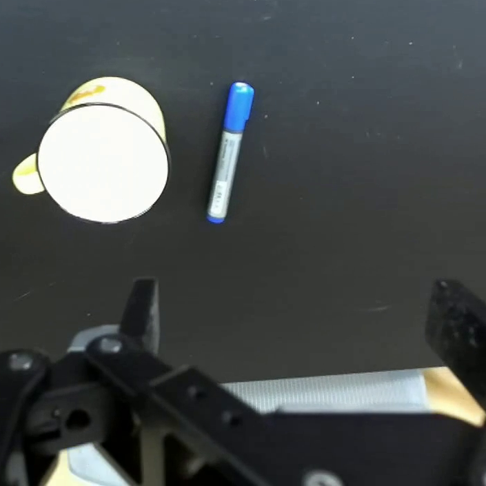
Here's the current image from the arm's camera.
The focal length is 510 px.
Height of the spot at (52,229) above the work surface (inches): 0.0
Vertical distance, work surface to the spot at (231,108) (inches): 0.7
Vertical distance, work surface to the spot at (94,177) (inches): 3.6
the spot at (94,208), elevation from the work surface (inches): 3.7
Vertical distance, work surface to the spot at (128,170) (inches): 3.6
